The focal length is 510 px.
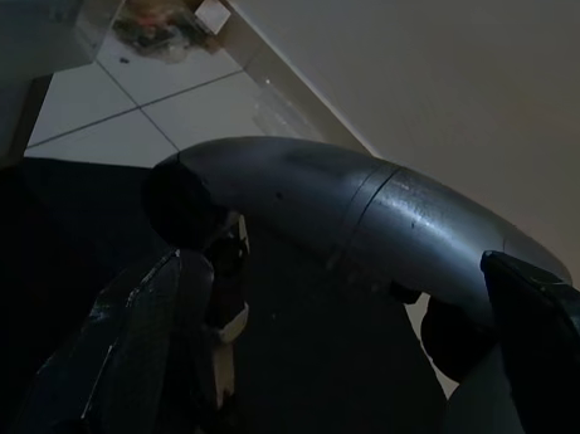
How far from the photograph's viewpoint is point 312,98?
1149mm

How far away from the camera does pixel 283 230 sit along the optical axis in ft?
1.444

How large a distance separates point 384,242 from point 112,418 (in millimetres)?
314

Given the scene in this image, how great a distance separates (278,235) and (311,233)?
0.044 metres

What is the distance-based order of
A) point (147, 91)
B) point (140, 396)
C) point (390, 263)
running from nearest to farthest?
point (140, 396) < point (390, 263) < point (147, 91)

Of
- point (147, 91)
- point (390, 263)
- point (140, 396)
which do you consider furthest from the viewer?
point (147, 91)

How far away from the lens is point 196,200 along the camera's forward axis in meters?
0.494

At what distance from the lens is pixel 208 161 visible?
0.472 m

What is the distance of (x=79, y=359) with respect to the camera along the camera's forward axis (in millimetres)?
74

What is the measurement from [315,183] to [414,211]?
0.272 feet

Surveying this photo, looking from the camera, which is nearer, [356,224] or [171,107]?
[356,224]

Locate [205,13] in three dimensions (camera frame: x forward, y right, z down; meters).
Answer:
(1.093, -0.183, -0.444)

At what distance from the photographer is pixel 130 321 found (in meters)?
0.083

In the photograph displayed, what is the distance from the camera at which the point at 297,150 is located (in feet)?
1.415

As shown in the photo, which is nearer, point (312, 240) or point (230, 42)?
point (312, 240)

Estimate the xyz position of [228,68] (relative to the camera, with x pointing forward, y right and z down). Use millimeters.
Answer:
(1160, -142, -342)

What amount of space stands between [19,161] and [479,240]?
0.642 meters

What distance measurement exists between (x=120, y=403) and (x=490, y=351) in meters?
0.310

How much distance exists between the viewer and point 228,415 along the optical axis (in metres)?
0.700

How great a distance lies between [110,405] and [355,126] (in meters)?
1.093

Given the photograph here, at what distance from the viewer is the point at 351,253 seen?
39.5 centimetres

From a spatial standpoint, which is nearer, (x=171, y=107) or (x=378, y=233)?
(x=378, y=233)

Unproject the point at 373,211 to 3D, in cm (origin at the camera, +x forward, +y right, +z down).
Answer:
(37.7, 6.2, -0.4)
